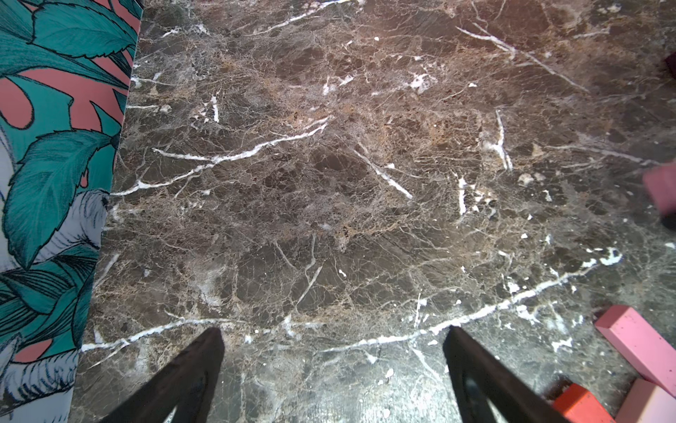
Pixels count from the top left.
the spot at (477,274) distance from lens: 238 mm
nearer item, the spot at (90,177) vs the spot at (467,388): the spot at (467,388)
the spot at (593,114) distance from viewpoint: 268 mm
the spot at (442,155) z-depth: 272 mm
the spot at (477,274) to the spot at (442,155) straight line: 125 mm
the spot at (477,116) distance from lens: 280 mm
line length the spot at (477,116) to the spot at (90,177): 507 mm
